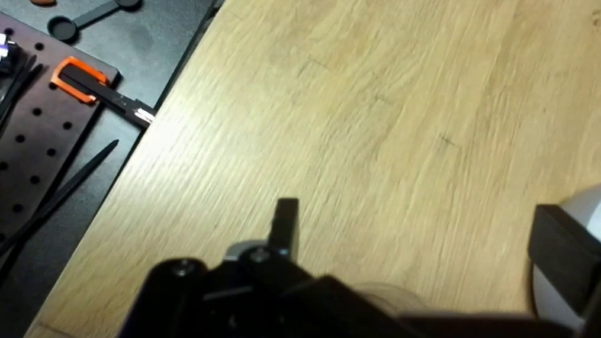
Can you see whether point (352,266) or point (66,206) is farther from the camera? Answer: point (66,206)
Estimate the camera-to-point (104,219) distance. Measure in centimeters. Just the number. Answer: 27.2
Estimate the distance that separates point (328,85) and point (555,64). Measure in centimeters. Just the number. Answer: 20.8
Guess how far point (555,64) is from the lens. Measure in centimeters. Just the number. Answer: 36.5
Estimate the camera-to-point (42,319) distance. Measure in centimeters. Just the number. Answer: 25.8
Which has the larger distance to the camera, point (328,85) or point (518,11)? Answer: point (518,11)
